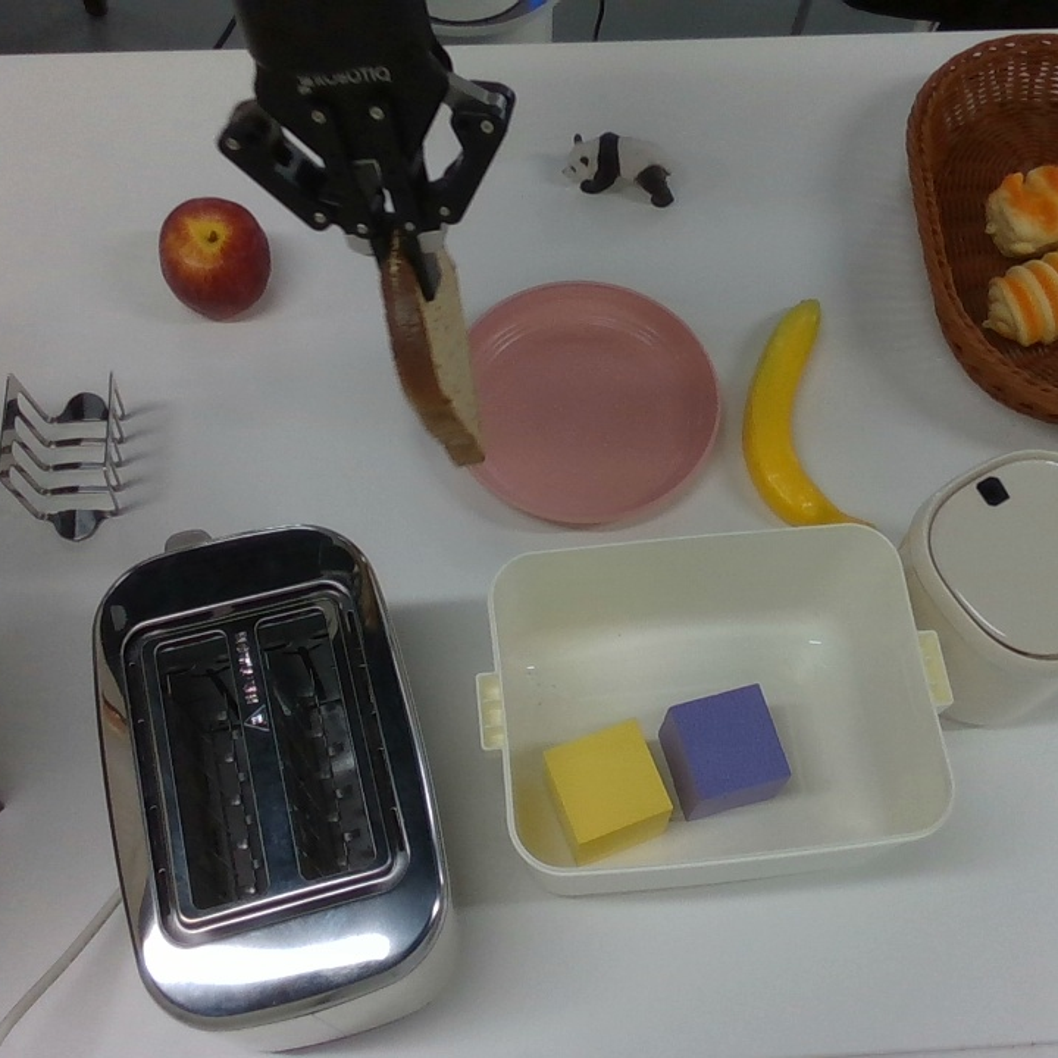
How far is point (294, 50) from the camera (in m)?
0.50
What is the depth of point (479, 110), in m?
0.54
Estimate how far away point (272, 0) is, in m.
0.49
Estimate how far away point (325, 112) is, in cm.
53.9
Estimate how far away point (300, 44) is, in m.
0.50
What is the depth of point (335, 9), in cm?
49.0
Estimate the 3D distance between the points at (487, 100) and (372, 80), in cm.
4.7
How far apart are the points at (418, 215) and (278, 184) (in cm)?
6.3
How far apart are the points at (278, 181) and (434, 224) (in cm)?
7.0
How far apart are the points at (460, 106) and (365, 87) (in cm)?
4.0
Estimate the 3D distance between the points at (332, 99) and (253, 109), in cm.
4.0
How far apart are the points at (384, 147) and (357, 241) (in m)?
0.06
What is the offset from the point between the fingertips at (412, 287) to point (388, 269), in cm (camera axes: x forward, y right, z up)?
-1.7, -0.9, 0.5
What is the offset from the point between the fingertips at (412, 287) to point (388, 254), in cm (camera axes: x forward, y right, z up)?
-1.6, -0.9, 1.2
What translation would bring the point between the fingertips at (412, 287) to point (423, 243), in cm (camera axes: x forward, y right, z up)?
-2.8, 0.9, 1.5
